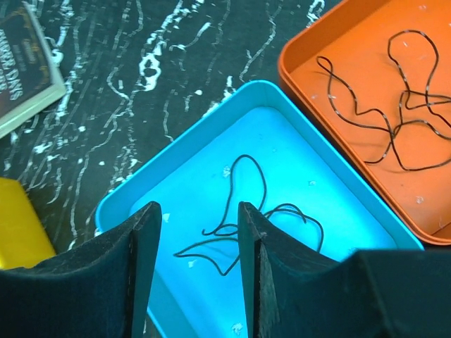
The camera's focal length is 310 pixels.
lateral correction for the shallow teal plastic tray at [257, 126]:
right
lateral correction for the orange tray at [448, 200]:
right
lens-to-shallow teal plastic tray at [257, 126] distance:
289 mm
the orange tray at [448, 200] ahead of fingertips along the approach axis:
54 mm
